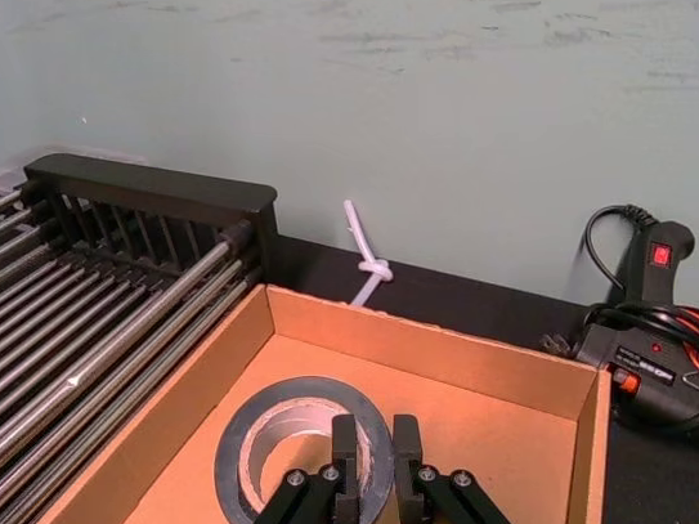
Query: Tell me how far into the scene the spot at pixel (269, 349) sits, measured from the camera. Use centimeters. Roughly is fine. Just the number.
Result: 33
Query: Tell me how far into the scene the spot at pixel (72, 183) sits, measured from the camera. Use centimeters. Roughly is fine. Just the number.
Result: 37
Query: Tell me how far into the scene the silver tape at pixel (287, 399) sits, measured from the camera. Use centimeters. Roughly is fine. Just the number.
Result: 18
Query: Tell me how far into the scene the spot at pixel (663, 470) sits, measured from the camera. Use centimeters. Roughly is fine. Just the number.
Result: 24
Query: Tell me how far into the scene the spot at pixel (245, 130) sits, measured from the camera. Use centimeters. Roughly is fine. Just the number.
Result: 41
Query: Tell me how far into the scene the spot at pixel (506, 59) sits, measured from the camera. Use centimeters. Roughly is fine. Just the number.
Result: 29
